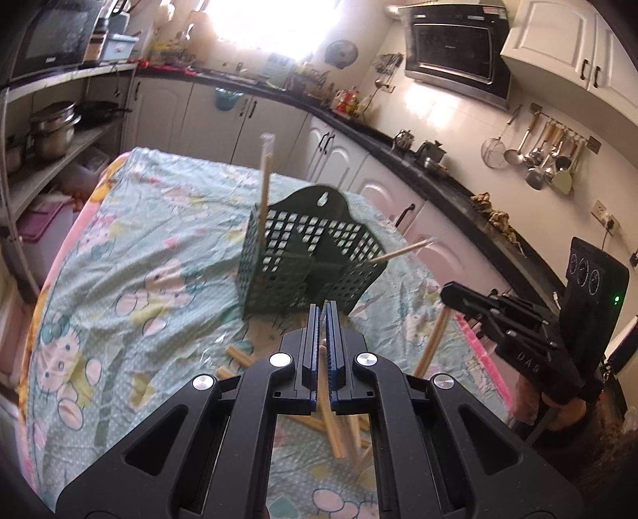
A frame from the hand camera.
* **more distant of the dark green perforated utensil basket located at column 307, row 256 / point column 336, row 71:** Point column 336, row 71.
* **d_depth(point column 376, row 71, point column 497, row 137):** 80.7 centimeters.
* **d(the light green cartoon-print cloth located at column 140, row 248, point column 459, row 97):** 166.8 centimeters.
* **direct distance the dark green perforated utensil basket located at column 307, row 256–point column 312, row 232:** 7.0 centimeters.
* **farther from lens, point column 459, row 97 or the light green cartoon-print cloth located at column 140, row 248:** Point column 459, row 97.
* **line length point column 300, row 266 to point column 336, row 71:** 224.4 centimeters.
